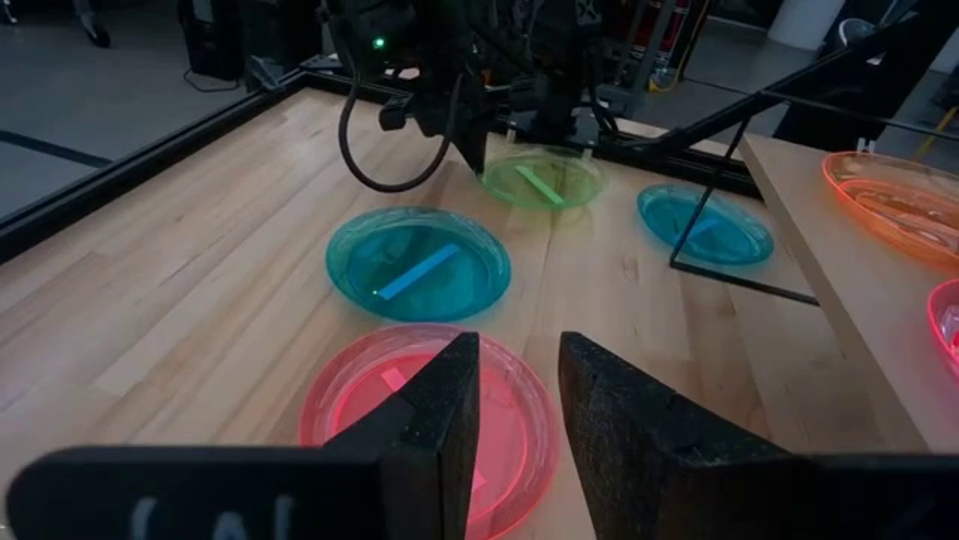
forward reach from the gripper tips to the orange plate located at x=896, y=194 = 0.239 m
